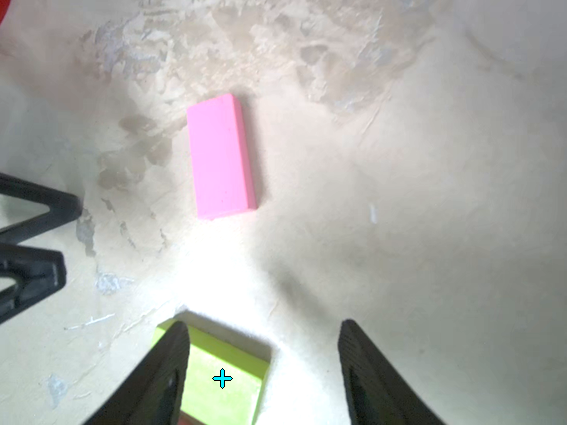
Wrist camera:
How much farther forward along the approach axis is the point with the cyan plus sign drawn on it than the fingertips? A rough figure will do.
11 mm
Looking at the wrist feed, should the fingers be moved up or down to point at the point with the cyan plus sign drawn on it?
Down
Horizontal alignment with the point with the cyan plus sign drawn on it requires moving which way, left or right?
Left
